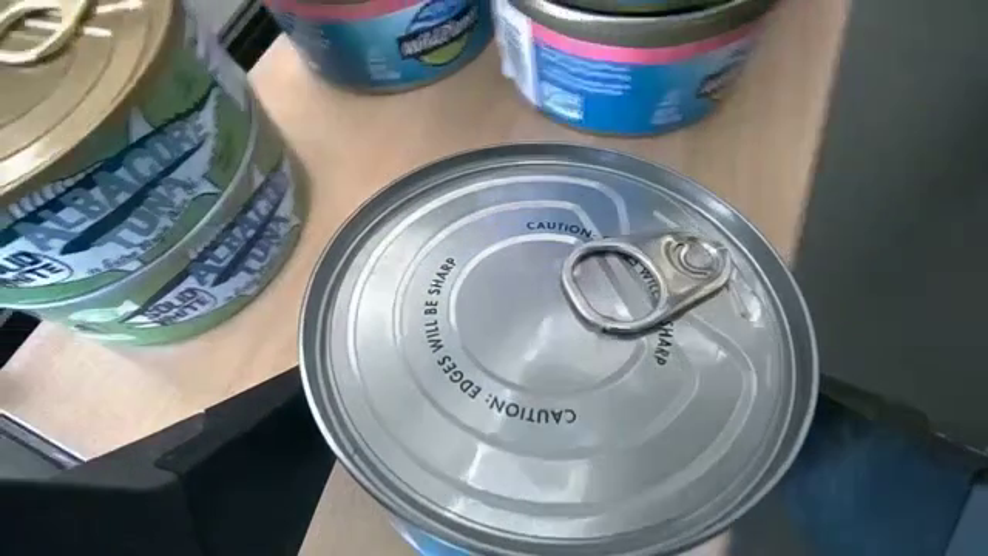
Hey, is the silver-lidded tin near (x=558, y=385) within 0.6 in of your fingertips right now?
no
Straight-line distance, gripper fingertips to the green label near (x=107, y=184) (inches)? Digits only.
3.8
